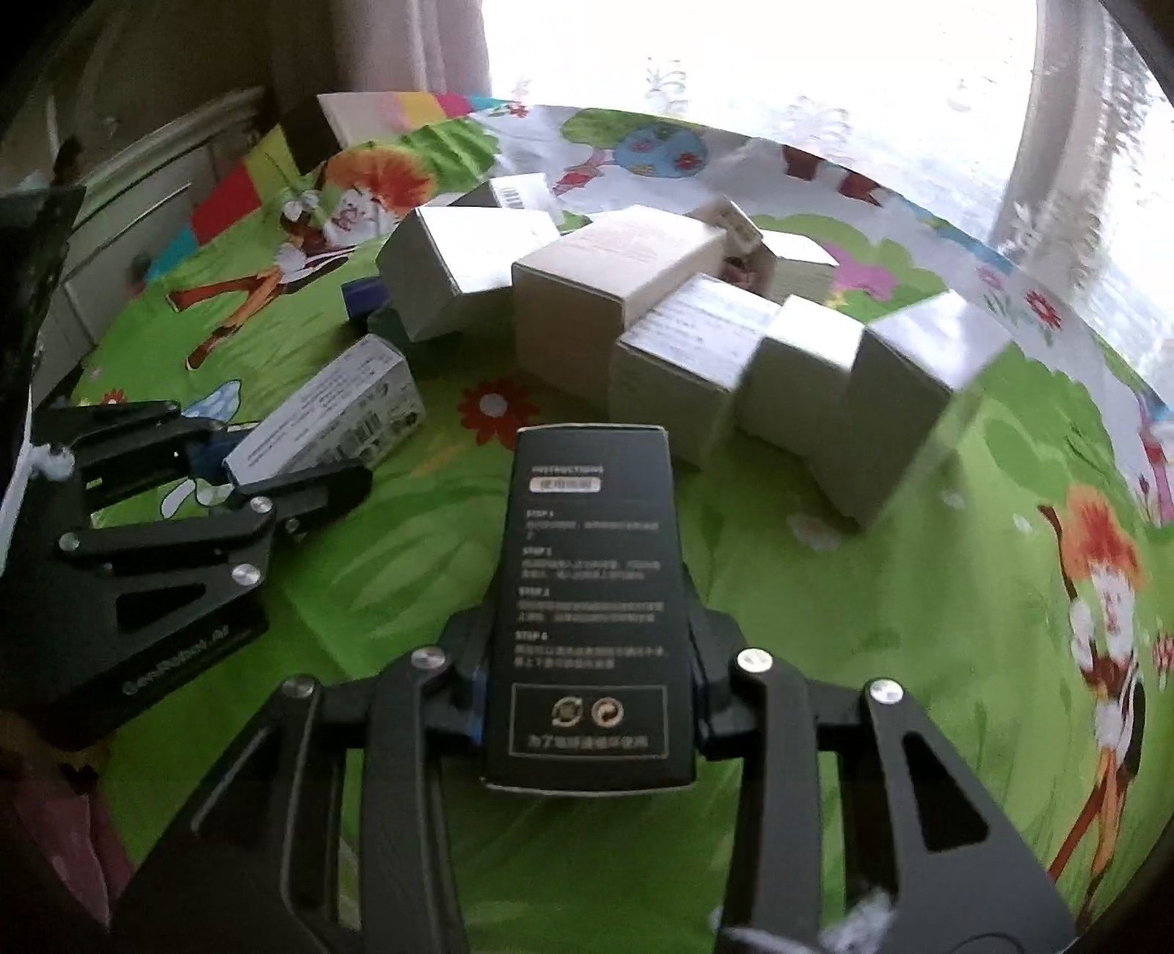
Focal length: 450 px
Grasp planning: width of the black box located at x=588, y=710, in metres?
0.037 metres
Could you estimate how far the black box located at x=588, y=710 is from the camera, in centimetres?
7.2 centimetres
